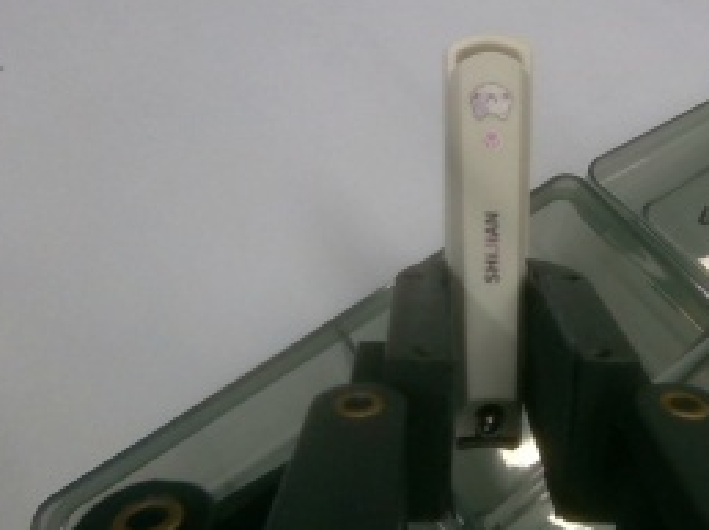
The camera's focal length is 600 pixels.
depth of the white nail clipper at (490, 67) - 8.5 cm
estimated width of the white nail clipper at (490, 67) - 1.1 cm
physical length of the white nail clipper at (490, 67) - 6.0 cm
